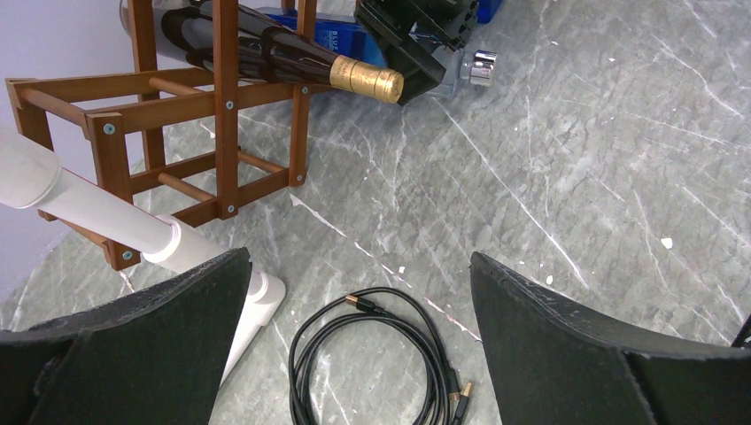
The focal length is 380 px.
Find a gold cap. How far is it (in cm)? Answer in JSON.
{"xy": [374, 81], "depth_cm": 33.9}
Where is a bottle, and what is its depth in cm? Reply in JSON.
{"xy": [285, 57], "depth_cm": 36.2}
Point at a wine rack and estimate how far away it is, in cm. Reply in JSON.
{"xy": [40, 96], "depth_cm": 29.8}
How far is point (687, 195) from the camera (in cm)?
35.0
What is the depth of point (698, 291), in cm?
31.9
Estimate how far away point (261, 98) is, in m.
0.386
